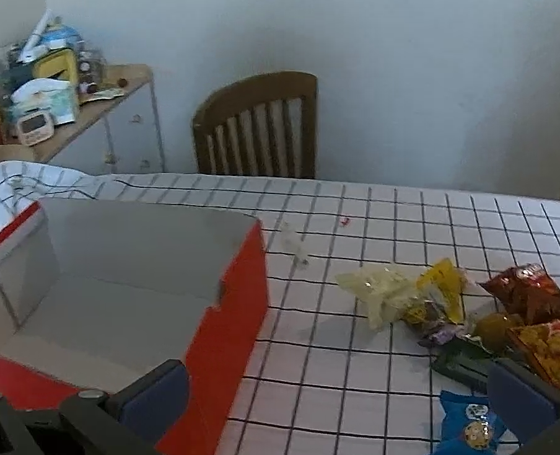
depth reading for pixel 316,371: 40 centimetres
farthest of pixel 244,171 and pixel 497,217: pixel 244,171
estimated depth of pixel 449,155: 131 centimetres
camera range to pixel 89,321: 47 centimetres
sensor-to-pixel 292,242 distance: 58 centimetres
